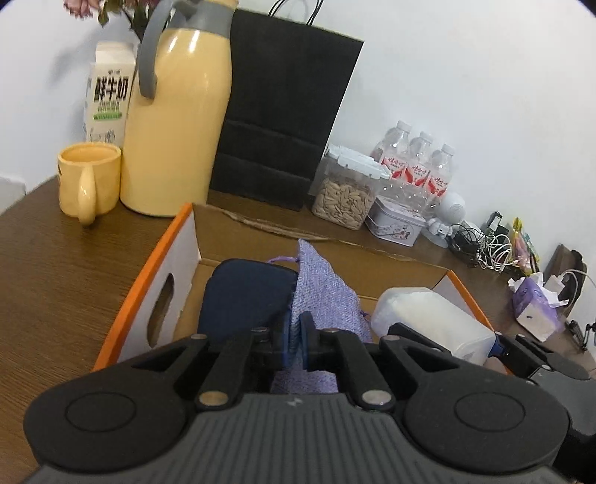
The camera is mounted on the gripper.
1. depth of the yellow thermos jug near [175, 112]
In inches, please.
11 inches
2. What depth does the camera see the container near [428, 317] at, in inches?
7 inches
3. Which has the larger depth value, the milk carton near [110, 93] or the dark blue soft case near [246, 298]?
The milk carton
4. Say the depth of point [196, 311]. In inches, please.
9 inches
